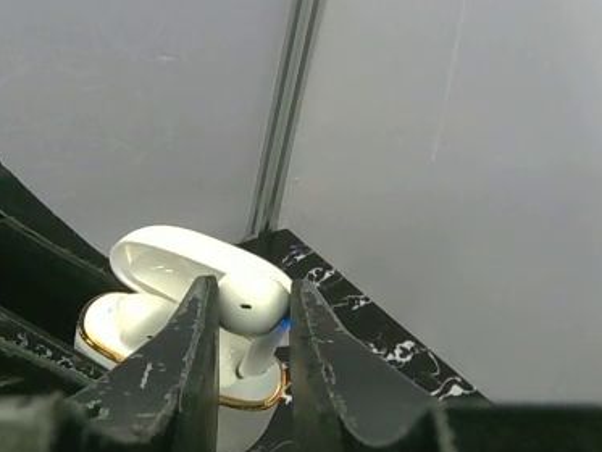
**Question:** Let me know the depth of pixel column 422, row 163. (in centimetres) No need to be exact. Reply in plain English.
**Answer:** 74 cm from the camera.

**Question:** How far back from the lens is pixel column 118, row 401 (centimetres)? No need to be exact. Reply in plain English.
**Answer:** Its depth is about 8 cm.

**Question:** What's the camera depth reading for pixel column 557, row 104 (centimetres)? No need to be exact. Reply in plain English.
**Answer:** It's 61 cm away.

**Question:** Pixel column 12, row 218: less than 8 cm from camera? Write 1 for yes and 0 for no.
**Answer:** 0

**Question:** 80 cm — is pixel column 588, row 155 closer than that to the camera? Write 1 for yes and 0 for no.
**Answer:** 1

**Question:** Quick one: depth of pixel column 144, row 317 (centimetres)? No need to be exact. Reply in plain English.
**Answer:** Depth: 15 cm.

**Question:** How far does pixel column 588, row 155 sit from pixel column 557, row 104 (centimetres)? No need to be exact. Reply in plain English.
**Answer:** Straight line: 6 cm.

